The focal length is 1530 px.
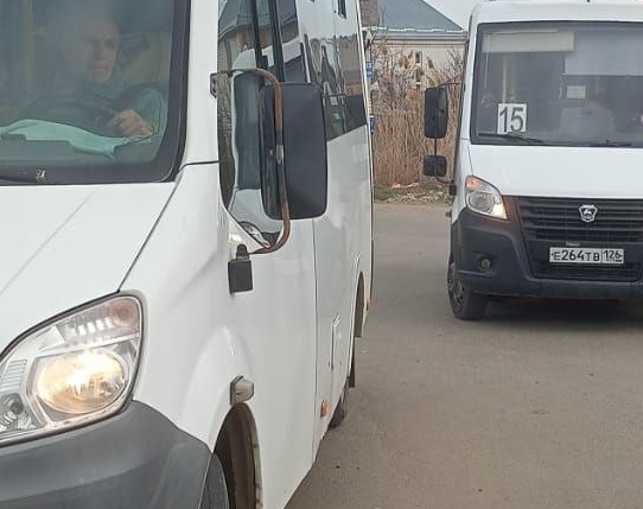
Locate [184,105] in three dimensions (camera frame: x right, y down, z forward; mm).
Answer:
(-367, -400, 4087)

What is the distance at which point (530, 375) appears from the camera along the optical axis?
983 centimetres

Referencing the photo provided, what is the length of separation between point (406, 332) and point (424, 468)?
435 cm

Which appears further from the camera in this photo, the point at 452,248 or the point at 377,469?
the point at 452,248

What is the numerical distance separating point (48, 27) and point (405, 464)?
12.4 ft

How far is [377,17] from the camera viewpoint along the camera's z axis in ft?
115

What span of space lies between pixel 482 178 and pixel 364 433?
4089mm

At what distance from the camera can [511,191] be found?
1155cm

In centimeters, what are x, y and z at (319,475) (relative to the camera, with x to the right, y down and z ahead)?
(-1, 104, 719)

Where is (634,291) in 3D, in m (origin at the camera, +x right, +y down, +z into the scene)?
(2.33, 0.27, 11.41)

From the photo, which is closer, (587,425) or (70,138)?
(70,138)

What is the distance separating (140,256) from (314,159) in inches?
28.7

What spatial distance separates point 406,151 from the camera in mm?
28822

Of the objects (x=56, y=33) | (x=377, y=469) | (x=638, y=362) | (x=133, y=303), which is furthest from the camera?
(x=638, y=362)

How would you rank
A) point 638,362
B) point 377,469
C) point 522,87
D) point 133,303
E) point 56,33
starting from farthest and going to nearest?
point 522,87, point 638,362, point 377,469, point 56,33, point 133,303

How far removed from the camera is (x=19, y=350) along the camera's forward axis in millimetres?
3382

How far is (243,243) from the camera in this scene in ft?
14.1

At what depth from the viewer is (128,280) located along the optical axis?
140 inches

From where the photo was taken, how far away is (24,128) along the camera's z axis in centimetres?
408

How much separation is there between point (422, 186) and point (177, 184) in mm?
24168

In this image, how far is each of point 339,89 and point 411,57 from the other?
25.8 meters

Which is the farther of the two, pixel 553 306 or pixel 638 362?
pixel 553 306

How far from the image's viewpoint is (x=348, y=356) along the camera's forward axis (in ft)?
24.7
